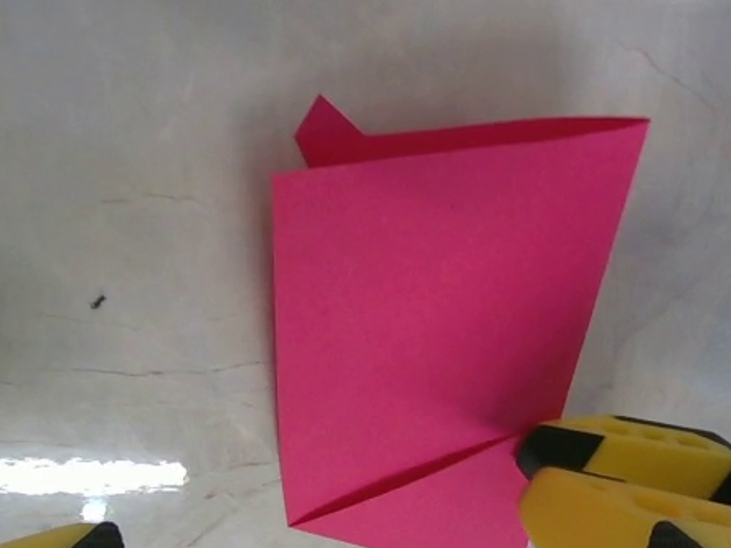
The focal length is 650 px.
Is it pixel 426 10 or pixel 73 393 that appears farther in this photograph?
pixel 426 10

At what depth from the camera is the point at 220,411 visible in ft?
0.456

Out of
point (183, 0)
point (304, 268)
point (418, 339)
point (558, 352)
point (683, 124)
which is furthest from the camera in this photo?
point (683, 124)

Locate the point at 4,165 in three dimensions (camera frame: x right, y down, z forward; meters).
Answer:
(-0.055, -0.016, 0.100)

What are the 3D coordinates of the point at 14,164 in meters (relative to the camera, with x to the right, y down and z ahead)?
(-0.054, -0.017, 0.100)

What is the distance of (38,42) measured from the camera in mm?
98

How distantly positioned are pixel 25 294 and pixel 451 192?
0.084m

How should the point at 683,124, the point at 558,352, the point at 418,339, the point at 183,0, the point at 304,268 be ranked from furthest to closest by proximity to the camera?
1. the point at 683,124
2. the point at 558,352
3. the point at 418,339
4. the point at 304,268
5. the point at 183,0

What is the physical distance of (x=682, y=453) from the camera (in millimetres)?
188

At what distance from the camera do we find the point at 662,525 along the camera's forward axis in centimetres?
8.6

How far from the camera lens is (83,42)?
10.2 centimetres

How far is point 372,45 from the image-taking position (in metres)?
0.135

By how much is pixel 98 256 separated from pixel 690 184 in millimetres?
216

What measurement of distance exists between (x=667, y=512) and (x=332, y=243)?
100mm

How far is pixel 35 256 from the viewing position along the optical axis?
10.6 centimetres

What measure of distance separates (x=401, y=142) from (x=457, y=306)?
0.043 metres

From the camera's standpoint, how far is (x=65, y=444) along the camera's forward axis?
119mm

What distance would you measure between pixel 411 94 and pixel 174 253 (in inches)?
2.48

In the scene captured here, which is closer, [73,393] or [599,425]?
[73,393]

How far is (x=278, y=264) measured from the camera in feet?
0.427

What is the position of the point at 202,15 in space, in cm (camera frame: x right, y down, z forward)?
(-2.7, -4.3, 11.2)

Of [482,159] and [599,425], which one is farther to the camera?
[599,425]

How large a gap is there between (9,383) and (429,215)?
0.284ft
